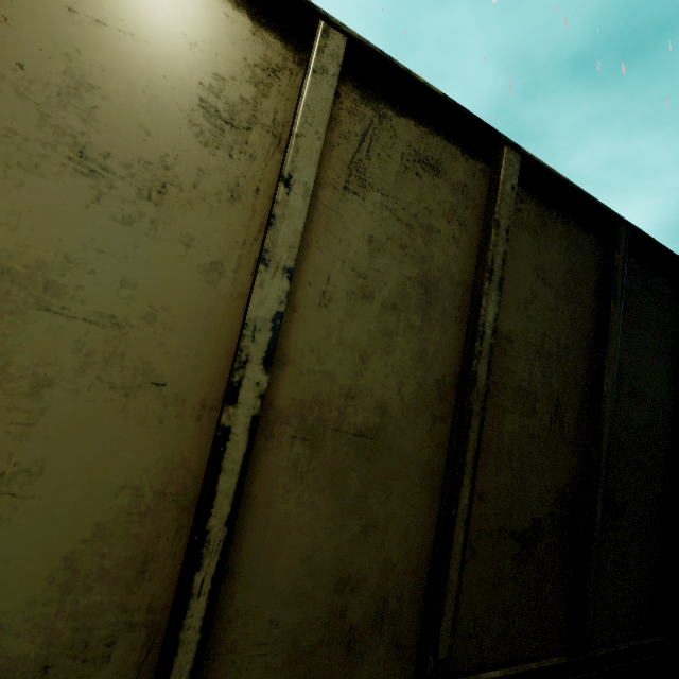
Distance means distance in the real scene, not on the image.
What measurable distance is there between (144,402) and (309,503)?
77cm

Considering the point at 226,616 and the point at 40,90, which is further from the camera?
the point at 226,616

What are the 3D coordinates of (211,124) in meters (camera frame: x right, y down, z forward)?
(-0.50, -0.84, 1.33)

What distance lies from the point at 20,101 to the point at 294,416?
4.62 feet

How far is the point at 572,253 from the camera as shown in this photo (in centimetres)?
227

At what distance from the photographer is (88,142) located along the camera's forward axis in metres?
1.16

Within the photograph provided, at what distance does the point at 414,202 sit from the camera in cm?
173

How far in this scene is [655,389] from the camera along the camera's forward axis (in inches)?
104

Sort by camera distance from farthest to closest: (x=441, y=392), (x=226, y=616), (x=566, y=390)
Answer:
(x=566, y=390), (x=441, y=392), (x=226, y=616)

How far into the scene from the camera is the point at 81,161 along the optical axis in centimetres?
115

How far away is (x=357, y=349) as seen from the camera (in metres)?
1.56

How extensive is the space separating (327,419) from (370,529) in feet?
1.83

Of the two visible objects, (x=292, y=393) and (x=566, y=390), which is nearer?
(x=292, y=393)

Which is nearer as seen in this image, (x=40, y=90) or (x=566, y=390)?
(x=40, y=90)

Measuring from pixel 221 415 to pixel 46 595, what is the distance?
0.73m

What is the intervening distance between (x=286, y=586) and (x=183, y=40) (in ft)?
7.16

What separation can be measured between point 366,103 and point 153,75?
92 centimetres

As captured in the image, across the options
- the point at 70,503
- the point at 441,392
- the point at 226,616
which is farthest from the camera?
the point at 441,392

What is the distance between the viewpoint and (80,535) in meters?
1.10

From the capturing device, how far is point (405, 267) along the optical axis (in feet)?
5.56

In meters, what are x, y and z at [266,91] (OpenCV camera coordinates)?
(-0.31, -1.05, 1.43)

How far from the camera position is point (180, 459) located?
1235 mm

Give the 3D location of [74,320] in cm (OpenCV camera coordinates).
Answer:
(-87, -6, 112)
